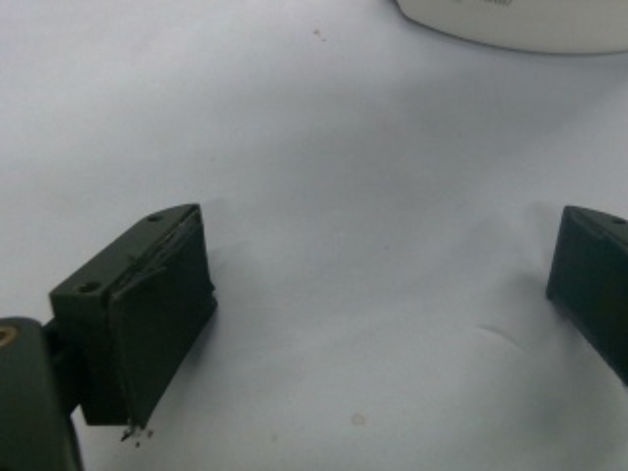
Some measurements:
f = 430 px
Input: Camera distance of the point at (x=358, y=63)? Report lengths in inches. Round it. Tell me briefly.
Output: 5 in from the camera.
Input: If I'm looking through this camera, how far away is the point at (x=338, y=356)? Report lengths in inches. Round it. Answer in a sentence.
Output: That's 4 in.
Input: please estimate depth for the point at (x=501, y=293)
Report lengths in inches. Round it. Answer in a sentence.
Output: I'd estimate 4 in.
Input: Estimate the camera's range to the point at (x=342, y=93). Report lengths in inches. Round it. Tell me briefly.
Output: 5 in.
